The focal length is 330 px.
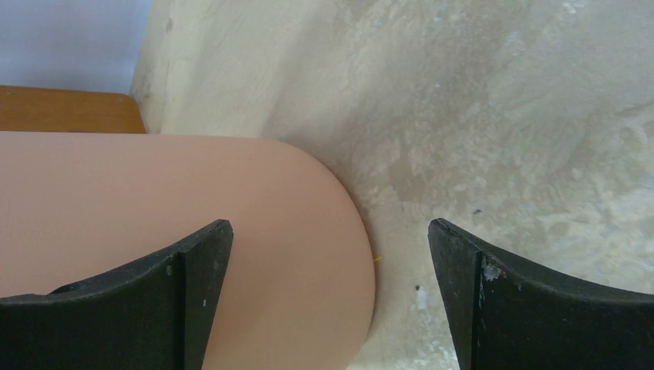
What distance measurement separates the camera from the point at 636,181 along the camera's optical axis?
5.40 inches

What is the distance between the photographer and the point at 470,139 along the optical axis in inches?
7.22

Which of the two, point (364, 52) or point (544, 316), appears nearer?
point (544, 316)

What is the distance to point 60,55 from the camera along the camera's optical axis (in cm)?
50.2

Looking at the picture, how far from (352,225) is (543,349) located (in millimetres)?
151

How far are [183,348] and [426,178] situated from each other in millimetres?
156

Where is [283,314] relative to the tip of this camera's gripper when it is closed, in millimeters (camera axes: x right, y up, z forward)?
(-23, -44, 11)

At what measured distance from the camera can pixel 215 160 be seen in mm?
175

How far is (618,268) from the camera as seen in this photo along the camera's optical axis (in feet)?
0.475

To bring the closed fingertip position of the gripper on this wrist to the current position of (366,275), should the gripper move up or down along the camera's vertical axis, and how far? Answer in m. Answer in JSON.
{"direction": "down", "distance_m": 0.041}

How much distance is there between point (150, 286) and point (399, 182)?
164 millimetres

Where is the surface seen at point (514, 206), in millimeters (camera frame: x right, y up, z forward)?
(94, -9, 171)

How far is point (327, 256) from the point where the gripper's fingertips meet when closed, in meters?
0.045

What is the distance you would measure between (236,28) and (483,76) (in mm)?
252

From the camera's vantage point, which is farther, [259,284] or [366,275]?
[366,275]

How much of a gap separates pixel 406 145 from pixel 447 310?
11.2cm

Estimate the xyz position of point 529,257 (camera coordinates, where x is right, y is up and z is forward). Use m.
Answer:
(0.101, -0.035, 0.169)

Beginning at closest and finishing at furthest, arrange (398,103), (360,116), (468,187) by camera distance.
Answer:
(468,187), (398,103), (360,116)

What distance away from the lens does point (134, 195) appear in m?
0.140

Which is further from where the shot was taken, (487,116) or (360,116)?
(360,116)

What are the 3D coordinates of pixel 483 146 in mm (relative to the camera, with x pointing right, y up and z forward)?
(81, 23, 178)

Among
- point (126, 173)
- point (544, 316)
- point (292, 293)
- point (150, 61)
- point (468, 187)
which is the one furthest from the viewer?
point (150, 61)

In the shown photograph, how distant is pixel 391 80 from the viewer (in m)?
0.213

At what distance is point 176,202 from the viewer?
0.148 meters

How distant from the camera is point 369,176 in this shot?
0.772 ft

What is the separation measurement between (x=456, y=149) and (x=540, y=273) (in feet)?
0.375

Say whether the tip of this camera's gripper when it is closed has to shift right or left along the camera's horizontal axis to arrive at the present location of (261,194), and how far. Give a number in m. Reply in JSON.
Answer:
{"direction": "left", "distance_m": 0.036}
